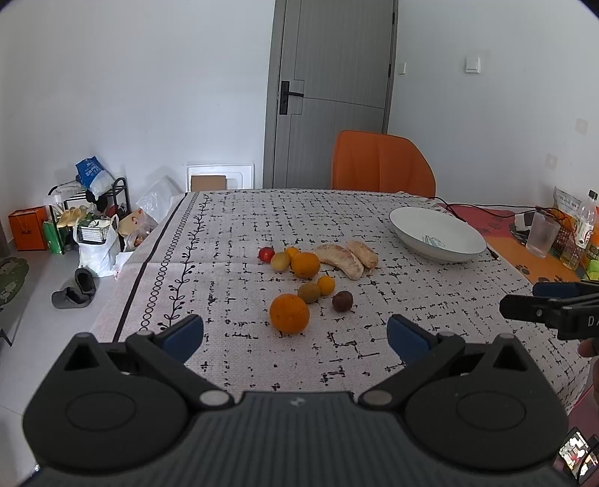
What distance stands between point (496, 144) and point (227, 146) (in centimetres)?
159.6

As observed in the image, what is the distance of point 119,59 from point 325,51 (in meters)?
1.417

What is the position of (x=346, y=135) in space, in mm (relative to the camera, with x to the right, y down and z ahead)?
(180, -419, 949)

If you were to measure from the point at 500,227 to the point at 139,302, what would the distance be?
35.48 inches

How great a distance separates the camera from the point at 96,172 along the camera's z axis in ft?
4.856

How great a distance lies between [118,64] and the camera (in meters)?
1.271

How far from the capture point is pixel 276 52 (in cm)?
147.3

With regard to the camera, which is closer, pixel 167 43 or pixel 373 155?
pixel 373 155

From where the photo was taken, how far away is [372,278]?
1.293 feet

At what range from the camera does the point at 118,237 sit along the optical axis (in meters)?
1.509

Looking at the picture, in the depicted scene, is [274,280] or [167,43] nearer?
[274,280]

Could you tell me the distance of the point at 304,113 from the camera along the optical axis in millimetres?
1716

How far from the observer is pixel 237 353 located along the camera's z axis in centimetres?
25.7

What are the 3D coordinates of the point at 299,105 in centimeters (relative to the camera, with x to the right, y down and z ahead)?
(1.6, -96.5, 168.6)

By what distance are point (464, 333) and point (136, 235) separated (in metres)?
1.824

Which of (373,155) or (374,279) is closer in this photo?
(374,279)

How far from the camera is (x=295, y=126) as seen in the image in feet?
5.745

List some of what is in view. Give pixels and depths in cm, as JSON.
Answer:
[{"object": "table", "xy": [374, 337], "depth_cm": 28.8}]
